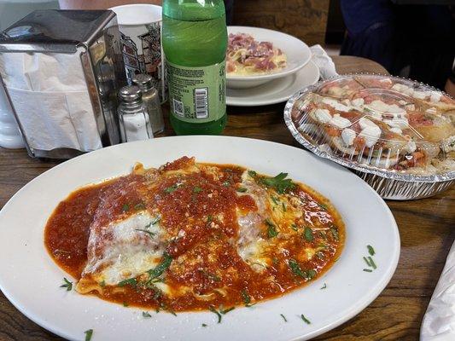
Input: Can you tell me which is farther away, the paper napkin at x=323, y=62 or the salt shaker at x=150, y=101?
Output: the paper napkin
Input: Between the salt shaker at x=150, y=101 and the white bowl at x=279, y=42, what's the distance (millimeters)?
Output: 290 millimeters
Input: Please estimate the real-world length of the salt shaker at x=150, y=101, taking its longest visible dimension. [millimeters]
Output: 78 millimeters
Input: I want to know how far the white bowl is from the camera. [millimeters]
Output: 995 millimeters
